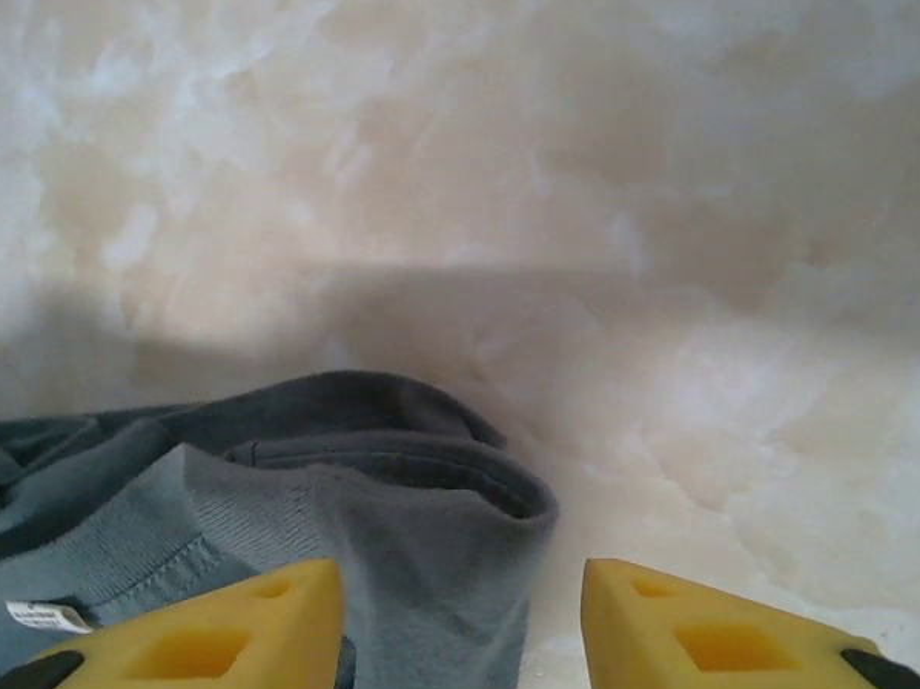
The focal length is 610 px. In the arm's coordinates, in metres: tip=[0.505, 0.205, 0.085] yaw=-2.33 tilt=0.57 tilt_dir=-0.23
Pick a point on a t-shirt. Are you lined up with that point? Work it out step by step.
T-shirt: at (398, 524)
Spot straight below the gripper: (497, 550)
Gap right in the image ~ -0.018 m
Gap up in the image ~ 0.005 m
Image right, in the arm's axes = (cos(yaw), sin(yaw)) = (cos(-2.33), sin(-2.33)) = (-0.688, -0.725)
Image up, in the arm's axes = (-sin(yaw), cos(yaw)) = (0.725, -0.688)
Move = gap right * image right + gap up * image up = -0.018 * (-0.688, -0.725) + 0.005 * (0.725, -0.688) = (0.016, 0.010) m
New position = tip + move = (0.505, 0.205) + (0.016, 0.010) = (0.521, 0.215) m
Length of the move = sqrt(0.016**2 + 0.010**2) = 0.019 m
Lined up (within 0.02 m)? 0.019 < 0.02, so yes
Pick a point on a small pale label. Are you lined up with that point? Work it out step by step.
Small pale label: at (48, 616)
Spot straight below the gripper: (497, 550)
Gap right in the image ~ -0.121 m
Gap up in the image ~ -0.028 m
Image right, in the arm's axes = (cos(yaw), sin(yaw)) = (cos(-2.33), sin(-2.33)) = (-0.688, -0.725)
Image up, in the arm's axes = (-sin(yaw), cos(yaw)) = (0.725, -0.688)
Move = gap right * image right + gap up * image up = -0.121 * (-0.688, -0.725) + (-0.028) * (0.725, -0.688) = (0.063, 0.107) m
New position = tip + move = (0.505, 0.205) + (0.063, 0.107) = (0.568, 0.312) m
Length of the move = sqrt(0.063**2 + 0.107**2) = 0.124 m
Lined up (within 0.02 m)? 0.124 >= 0.02, so no
